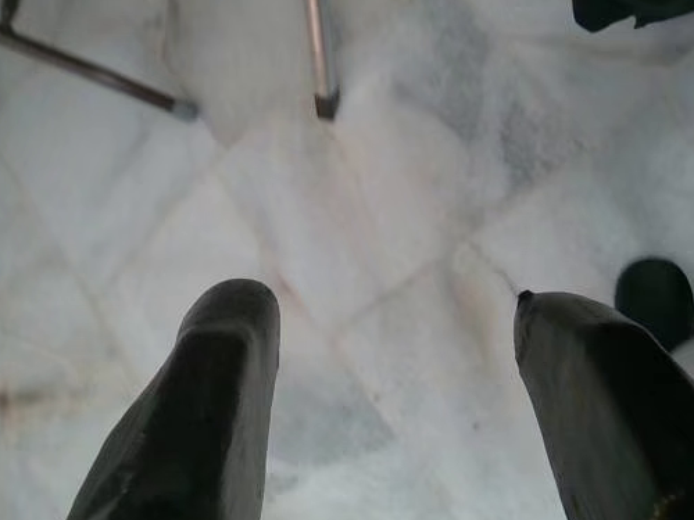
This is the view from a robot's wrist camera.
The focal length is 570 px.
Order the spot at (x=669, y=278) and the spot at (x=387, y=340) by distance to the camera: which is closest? Of the spot at (x=669, y=278) and the spot at (x=387, y=340), the shallower in depth is the spot at (x=669, y=278).
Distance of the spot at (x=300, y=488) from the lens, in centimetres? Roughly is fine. The camera's distance to the spot at (x=300, y=488) comes out to 69 centimeters.
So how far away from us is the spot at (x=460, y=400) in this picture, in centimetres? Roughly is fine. The camera's distance to the spot at (x=460, y=400) comes out to 63 centimeters.
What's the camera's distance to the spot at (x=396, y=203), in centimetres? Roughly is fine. The camera is separated from the spot at (x=396, y=203) by 66 centimeters.
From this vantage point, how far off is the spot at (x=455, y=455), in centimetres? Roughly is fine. Along the camera's viewing axis, the spot at (x=455, y=455) is 63 centimeters out.
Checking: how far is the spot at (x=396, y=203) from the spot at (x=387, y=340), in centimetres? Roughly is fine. The distance separating the spot at (x=396, y=203) and the spot at (x=387, y=340) is roughly 16 centimeters.
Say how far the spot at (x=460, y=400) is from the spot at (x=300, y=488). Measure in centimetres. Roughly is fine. The actual distance between the spot at (x=460, y=400) and the spot at (x=300, y=488) is close to 23 centimeters.
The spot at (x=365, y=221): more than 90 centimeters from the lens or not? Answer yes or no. No
